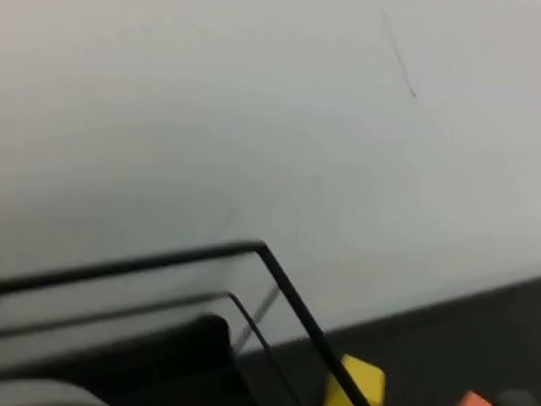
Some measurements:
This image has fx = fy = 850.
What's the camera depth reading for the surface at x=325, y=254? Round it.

It's about 69 centimetres away.

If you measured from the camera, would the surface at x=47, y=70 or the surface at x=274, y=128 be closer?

The surface at x=47, y=70 is in front.

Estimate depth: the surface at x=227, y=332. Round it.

Estimated at 69 centimetres.

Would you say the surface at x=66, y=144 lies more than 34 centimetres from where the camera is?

yes

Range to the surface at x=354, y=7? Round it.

Somewhere near 49 centimetres.

